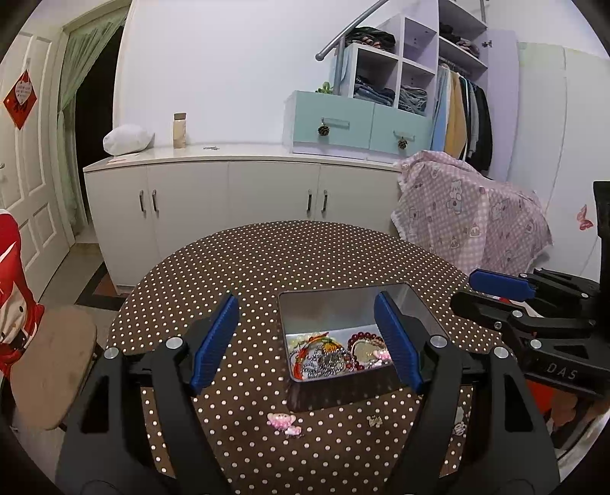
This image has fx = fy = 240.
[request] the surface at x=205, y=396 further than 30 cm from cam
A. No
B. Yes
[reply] A
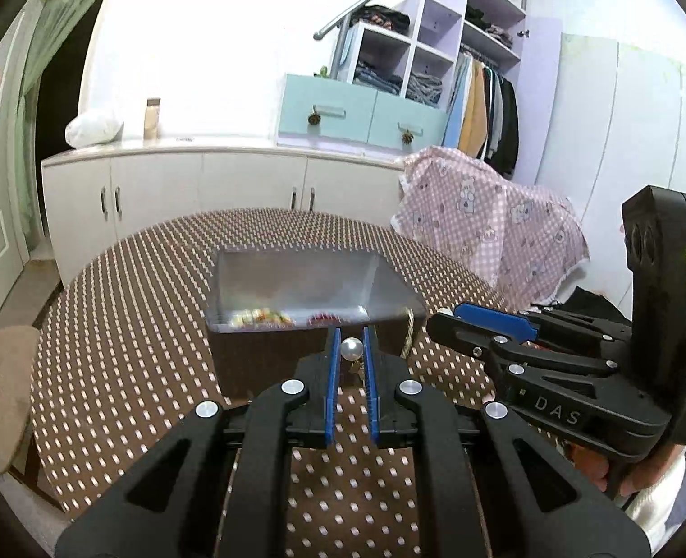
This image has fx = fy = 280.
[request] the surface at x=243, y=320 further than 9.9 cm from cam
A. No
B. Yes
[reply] B
